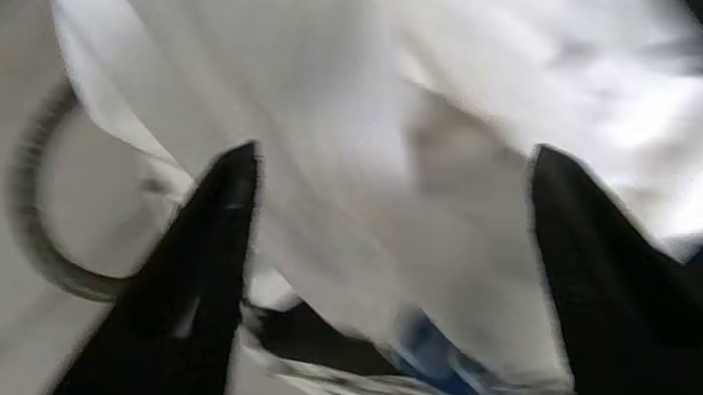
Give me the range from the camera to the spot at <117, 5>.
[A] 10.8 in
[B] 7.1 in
[B] 7.1 in
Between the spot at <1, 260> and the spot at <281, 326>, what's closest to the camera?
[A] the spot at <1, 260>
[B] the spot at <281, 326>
[B] the spot at <281, 326>
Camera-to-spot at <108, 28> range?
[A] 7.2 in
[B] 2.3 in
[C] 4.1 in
[A] 7.2 in
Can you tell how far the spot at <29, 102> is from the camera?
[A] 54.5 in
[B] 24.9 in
[B] 24.9 in
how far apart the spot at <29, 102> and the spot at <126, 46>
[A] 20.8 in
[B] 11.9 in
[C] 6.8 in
[A] 20.8 in
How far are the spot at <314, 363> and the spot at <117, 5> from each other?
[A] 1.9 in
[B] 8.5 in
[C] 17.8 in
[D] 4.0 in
[B] 8.5 in
